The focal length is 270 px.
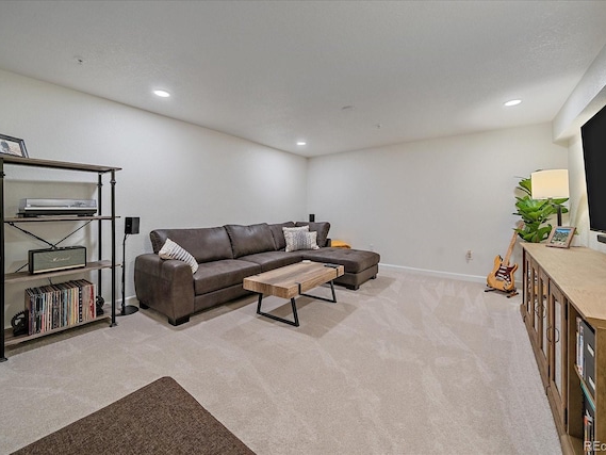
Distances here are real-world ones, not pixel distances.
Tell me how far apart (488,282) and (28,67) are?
5.70 m

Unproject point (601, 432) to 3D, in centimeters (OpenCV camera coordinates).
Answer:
(102, 70, 87)

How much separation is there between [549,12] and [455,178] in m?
2.90

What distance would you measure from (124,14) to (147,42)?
0.28 meters

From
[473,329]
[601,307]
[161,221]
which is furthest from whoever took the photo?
[161,221]

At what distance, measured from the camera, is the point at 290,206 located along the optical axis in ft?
18.9

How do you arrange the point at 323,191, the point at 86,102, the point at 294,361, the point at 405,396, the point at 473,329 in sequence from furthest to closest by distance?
the point at 323,191 > the point at 86,102 > the point at 473,329 > the point at 294,361 > the point at 405,396

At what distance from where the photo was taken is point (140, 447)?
45.2 inches

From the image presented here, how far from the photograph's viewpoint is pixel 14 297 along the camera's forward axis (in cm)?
257

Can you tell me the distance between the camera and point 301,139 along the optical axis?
4.64 metres

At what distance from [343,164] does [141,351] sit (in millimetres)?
4644

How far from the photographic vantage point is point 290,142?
4.86 metres

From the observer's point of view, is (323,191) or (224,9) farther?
(323,191)

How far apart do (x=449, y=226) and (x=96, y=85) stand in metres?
5.02

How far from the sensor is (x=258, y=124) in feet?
12.7

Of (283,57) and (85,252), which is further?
(85,252)

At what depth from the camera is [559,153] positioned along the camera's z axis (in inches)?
138

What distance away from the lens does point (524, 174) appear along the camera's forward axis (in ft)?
12.2

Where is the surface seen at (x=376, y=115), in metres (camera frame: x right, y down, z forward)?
(0.97, -1.47, 3.45)

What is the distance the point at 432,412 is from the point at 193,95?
3.48m

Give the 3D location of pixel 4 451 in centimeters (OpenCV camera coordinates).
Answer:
(-143, 107, 133)

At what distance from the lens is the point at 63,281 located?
2857mm

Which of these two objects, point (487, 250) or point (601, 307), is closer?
point (601, 307)
